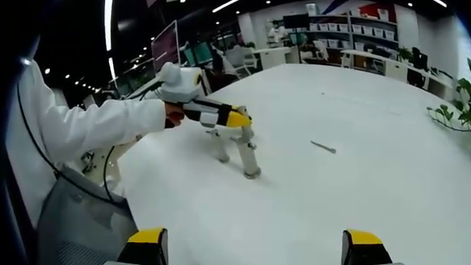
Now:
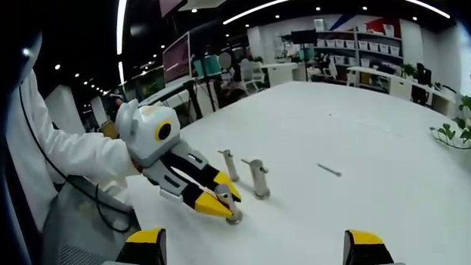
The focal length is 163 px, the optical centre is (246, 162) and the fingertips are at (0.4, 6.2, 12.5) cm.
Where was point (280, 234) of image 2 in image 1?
[272, 213]
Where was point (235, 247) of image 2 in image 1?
[226, 227]
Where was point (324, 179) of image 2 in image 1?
[317, 157]
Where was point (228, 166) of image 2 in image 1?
[217, 147]
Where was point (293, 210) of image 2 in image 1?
[285, 189]
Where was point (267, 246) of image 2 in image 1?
[259, 226]
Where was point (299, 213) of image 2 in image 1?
[291, 191]
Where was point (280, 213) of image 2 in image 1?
[271, 192]
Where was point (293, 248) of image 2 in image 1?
[286, 229]
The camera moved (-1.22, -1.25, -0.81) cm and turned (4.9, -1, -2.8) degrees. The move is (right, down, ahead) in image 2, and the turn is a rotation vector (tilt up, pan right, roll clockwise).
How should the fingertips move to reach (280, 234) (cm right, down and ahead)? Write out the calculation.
Same point in image 1: (272, 213)
Lens distortion: small
With the camera's turn undone = (272, 213) rotated by (-4.9, 1, 2.8) degrees = (273, 230)
Disparity in x = 273 - 280 = -7 px, too small to triangulate
Depth ≈ 19.7 cm
Right of the camera ≈ 4.5 cm
Down from the camera ≈ 9.5 cm
Offset = (right, down, depth) - fingertips = (4.5, 9.5, 19.7) - (0.4, 6.2, 12.5) = (4.1, 3.3, 7.2) cm
Would the fingertips close on that exact spot? no
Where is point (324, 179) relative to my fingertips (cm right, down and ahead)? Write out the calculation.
Same point in image 1: (317, 157)
Lens distortion: small
With the camera's turn undone = (317, 157) rotated by (-4.9, 1, 2.8) degrees = (320, 175)
Disparity in x = 320 - 324 = -4 px, too small to triangulate
Depth ≈ 25.9 cm
Right of the camera ≈ 13.4 cm
Down from the camera ≈ 3.0 cm
Offset = (right, down, depth) - fingertips = (13.4, 3.0, 25.9) - (0.4, 6.2, 12.5) = (13.0, -3.2, 13.4) cm
Would the fingertips close on that exact spot? no
